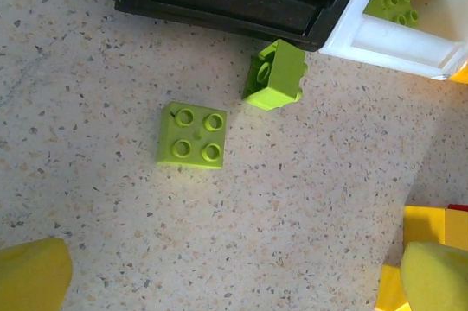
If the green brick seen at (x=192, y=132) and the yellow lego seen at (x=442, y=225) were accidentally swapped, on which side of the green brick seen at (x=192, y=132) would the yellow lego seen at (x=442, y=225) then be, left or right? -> left
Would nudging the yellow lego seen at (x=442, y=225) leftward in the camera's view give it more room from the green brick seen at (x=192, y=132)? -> no
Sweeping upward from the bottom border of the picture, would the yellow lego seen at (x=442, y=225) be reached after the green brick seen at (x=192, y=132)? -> no
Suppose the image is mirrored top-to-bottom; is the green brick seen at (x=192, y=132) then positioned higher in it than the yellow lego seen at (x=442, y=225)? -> no
